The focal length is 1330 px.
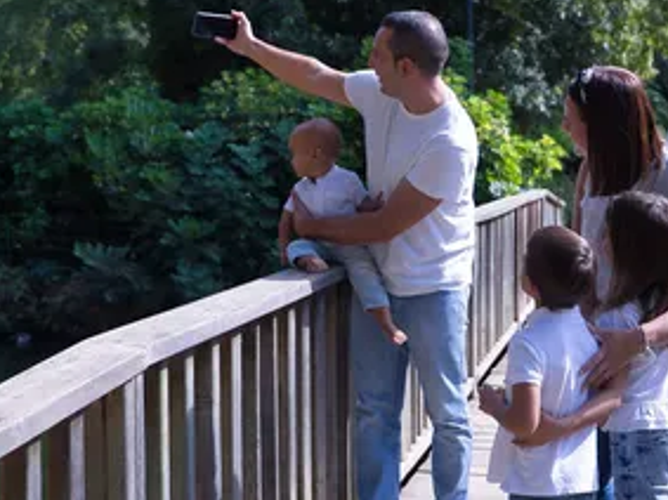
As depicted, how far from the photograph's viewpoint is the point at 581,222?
3402mm

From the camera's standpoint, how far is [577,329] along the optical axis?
3078 mm

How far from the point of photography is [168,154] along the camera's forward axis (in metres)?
14.8

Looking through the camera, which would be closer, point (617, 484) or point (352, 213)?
point (617, 484)

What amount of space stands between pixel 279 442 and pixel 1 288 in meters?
13.5

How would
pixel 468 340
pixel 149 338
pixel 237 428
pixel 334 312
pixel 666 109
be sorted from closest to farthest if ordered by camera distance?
1. pixel 149 338
2. pixel 237 428
3. pixel 334 312
4. pixel 468 340
5. pixel 666 109

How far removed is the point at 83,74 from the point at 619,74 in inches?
966

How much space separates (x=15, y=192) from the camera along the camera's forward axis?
17591 mm

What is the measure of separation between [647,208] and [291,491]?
4.98 feet

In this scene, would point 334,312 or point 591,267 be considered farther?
point 334,312

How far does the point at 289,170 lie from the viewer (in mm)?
14474

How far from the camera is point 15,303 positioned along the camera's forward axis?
16693 millimetres

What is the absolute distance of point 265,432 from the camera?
370 cm

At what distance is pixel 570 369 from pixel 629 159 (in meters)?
0.54

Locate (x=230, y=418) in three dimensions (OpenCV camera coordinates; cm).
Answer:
(-27, 43, 347)

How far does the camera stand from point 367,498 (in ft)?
13.7

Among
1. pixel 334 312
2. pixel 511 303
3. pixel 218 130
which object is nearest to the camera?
pixel 334 312

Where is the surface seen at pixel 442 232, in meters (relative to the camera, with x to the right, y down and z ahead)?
(0.33, -0.05, 4.01)

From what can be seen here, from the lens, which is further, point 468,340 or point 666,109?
point 666,109

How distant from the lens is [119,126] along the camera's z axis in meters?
15.6

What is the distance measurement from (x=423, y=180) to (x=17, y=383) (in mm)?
1684

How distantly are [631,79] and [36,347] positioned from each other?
537 inches

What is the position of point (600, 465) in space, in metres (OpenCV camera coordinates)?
(0.70, 0.56, 3.48)
